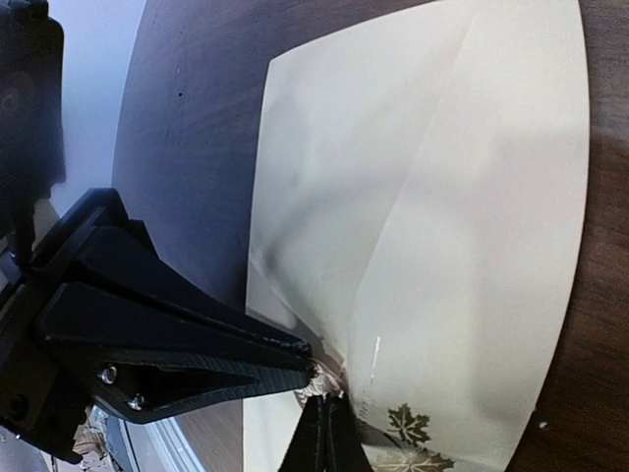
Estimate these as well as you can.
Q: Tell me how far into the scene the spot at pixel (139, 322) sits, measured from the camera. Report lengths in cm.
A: 7.9
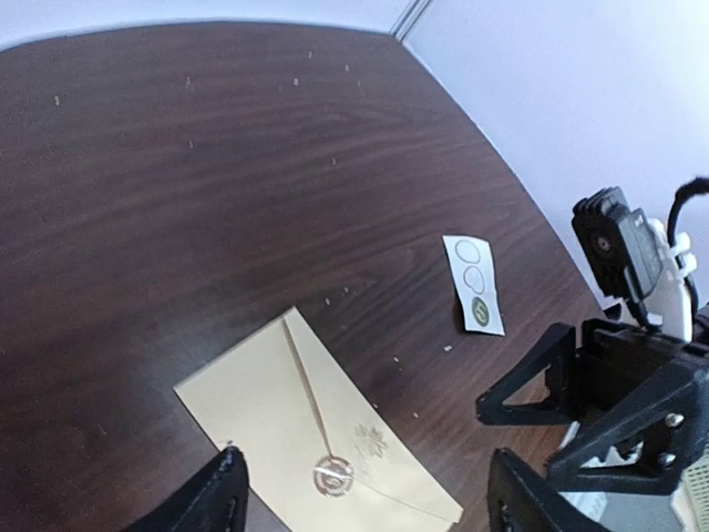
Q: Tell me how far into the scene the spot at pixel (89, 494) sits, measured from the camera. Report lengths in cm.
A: 15.6
